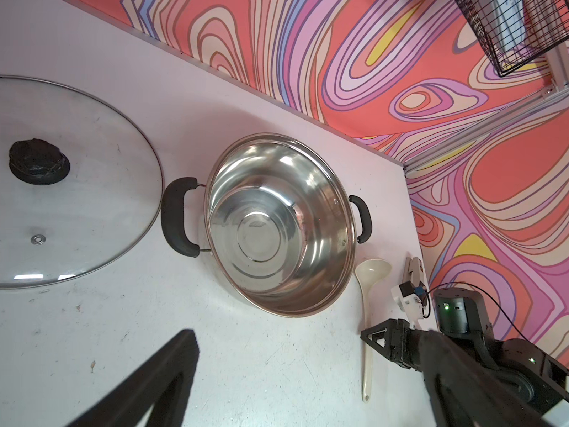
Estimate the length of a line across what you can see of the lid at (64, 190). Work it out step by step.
True size ~ 24.2 cm
Opposite edges: (64, 87), (64, 279)
Size in pixels = 279 - 87 = 192 px
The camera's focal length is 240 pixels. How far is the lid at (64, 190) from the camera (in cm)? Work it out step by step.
Distance from the camera = focal length * true size / size in pixels = 240 * 24.2 / 192 = 30.2 cm
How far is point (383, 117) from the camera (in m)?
0.696
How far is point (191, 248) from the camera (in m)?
0.252
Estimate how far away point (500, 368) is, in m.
0.333
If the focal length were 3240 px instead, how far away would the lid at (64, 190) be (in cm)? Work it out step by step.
Distance from the camera = focal length * true size / size in pixels = 3240 * 24.2 / 192 = 408.4 cm
